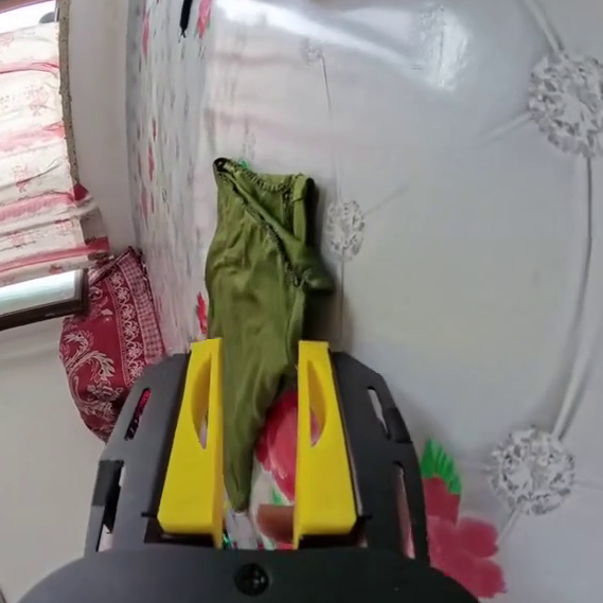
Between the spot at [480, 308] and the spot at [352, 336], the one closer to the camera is the spot at [480, 308].
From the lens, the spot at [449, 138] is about 0.158 m away.
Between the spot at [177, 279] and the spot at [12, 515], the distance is 2.369 m.
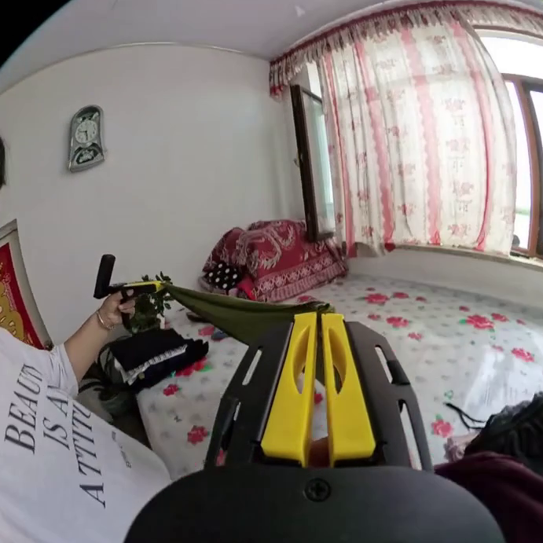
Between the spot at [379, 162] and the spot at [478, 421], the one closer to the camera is the spot at [478, 421].
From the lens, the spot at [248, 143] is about 2.649 m away.
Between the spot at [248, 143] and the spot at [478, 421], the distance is 3.334 m.
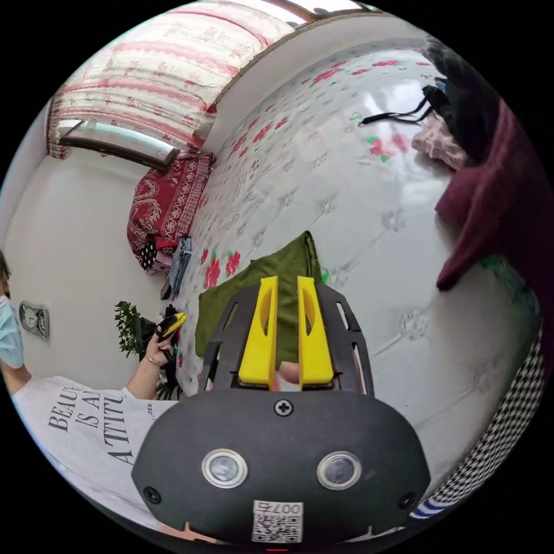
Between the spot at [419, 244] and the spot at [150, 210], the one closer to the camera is the spot at [419, 244].
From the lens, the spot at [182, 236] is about 1.464 m away.
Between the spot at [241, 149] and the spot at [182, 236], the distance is 1.003 m.
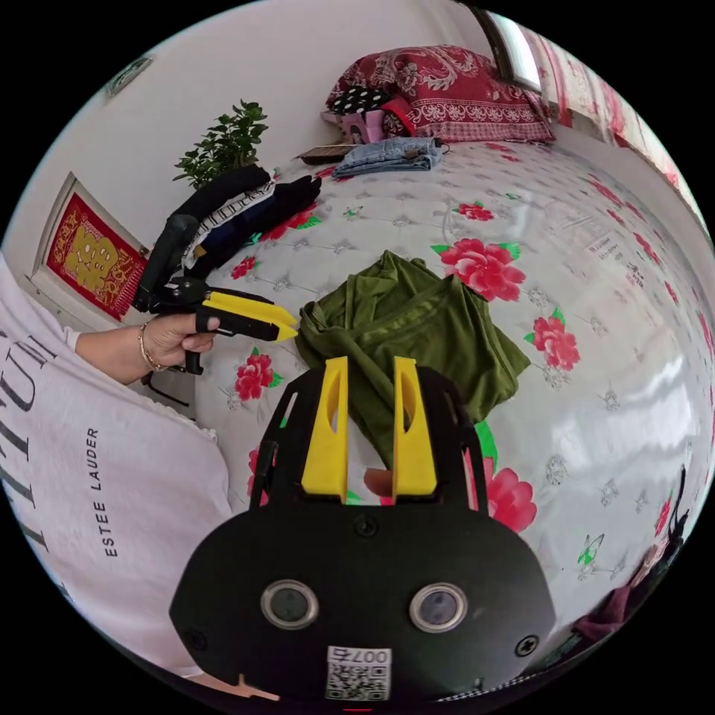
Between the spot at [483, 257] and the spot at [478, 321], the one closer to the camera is the spot at [478, 321].
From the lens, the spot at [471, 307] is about 0.305 m away.
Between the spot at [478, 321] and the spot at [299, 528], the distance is 0.340 m.
